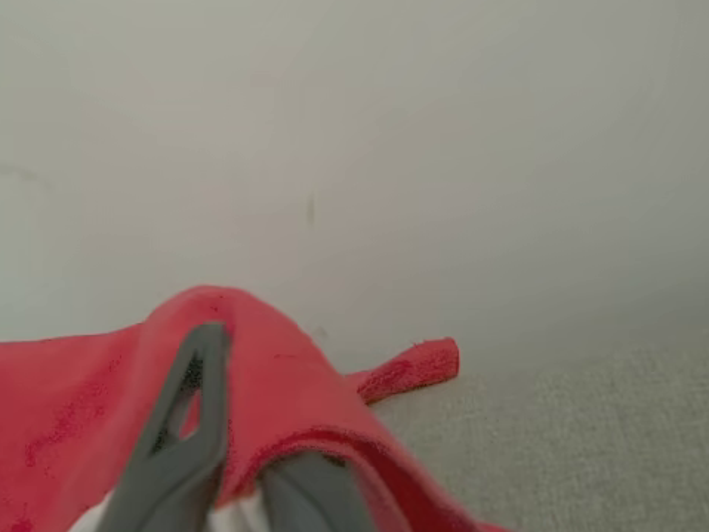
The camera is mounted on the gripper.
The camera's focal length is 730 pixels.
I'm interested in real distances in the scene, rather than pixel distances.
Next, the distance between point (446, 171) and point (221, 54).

0.134 meters

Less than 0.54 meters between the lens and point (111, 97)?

yes

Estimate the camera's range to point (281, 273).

0.446 meters

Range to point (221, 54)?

0.380 meters

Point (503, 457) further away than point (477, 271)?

no

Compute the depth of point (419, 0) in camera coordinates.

0.355 meters

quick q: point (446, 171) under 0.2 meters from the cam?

no

